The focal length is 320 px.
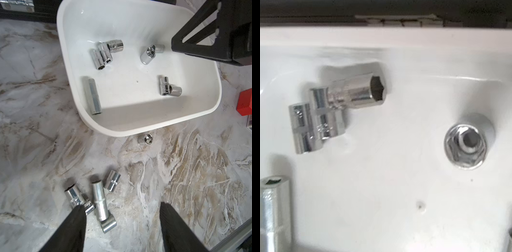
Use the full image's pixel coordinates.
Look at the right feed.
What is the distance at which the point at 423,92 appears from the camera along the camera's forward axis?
16.3 cm

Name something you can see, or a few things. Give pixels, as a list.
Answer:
- storage box [354, 37]

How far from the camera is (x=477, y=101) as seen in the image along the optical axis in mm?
151

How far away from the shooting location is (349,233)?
203 millimetres

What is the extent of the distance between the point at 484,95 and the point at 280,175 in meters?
0.132

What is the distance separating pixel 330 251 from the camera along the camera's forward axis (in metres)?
0.211

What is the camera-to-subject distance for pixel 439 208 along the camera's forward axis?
0.173m

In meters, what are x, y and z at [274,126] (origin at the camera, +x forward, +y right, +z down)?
(0.210, -0.061, -0.001)

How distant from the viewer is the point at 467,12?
0.096 m

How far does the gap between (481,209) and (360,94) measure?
8.1 cm

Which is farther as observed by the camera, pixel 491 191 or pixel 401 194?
pixel 401 194

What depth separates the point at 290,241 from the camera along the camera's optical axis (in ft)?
0.715

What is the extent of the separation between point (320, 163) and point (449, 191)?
0.077 meters

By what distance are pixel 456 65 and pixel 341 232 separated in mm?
114

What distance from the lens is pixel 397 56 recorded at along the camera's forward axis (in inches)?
6.25

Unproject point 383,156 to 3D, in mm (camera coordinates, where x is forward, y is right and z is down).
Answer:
(182, 0, 14)
